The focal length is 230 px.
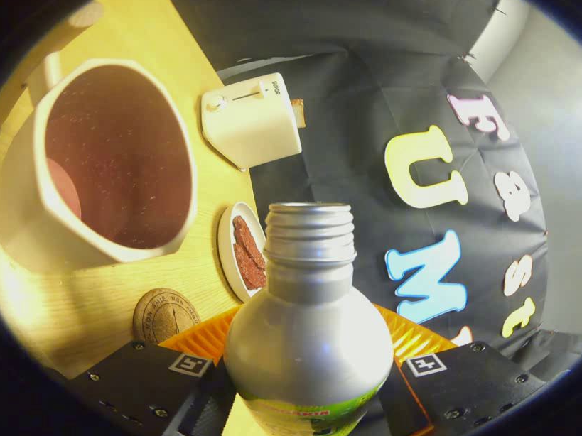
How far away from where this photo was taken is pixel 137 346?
64mm

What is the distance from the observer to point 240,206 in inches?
14.37

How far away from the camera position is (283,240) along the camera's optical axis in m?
0.078

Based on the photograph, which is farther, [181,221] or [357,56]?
[357,56]

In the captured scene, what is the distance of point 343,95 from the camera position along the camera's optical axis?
71.0 cm

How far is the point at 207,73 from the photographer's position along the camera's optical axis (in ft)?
1.428

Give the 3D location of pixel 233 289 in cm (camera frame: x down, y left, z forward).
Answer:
(9.9, 7.1, 26.7)

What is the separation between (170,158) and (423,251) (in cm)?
73.2

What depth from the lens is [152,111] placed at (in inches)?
2.82

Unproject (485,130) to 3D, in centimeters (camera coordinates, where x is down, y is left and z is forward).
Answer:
(-44.9, -85.2, 68.5)

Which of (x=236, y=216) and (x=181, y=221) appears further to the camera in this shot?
(x=236, y=216)

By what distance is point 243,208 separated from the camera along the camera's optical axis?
1.241 ft

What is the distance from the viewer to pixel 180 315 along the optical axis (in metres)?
0.146

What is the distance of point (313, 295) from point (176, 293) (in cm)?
13.2

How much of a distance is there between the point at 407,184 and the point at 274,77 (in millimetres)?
539

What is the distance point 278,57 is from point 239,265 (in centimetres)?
98.2

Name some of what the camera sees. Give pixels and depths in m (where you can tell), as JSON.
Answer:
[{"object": "wooden bench", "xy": [97, 304]}, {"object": "white toaster", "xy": [250, 120], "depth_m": 0.328}, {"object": "round brown coaster", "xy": [165, 315], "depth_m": 0.132}]

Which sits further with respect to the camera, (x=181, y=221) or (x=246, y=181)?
(x=246, y=181)
